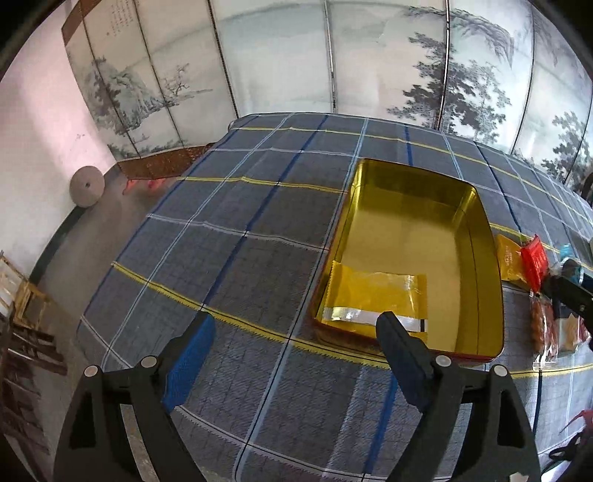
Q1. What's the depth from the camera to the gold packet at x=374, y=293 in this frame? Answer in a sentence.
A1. By my estimate, the gold packet at x=374, y=293 is 0.199 meters from the camera.

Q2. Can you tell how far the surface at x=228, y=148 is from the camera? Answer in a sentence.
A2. Measured from the camera, the surface at x=228, y=148 is 0.461 meters away.

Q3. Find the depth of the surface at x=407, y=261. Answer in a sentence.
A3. Looking through the camera, the surface at x=407, y=261 is about 0.237 meters away.

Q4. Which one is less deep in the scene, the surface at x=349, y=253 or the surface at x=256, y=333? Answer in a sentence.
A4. Between the surface at x=349, y=253 and the surface at x=256, y=333, the one that comes first in depth is the surface at x=256, y=333.

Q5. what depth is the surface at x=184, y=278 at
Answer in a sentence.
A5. The image puts the surface at x=184, y=278 at a depth of 0.258 meters.

